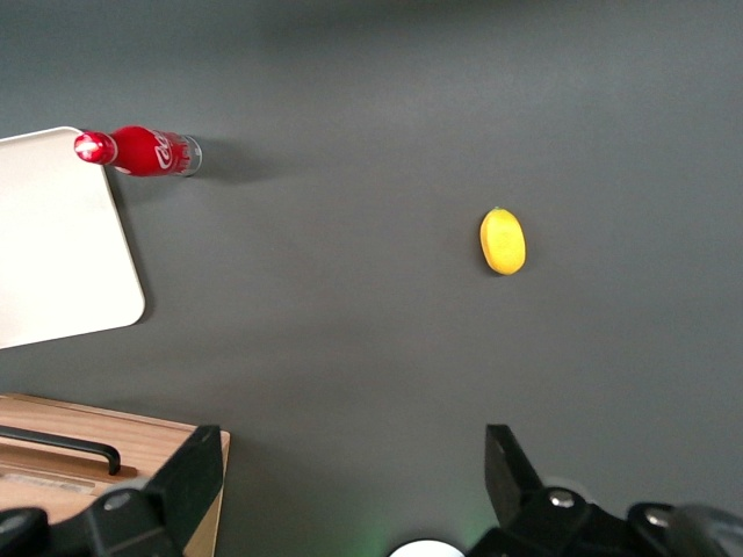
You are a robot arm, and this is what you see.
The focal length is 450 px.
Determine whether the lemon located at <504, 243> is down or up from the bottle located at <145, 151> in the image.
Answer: down
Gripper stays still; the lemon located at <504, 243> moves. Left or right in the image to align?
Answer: left
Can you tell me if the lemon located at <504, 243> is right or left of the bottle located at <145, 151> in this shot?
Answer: right
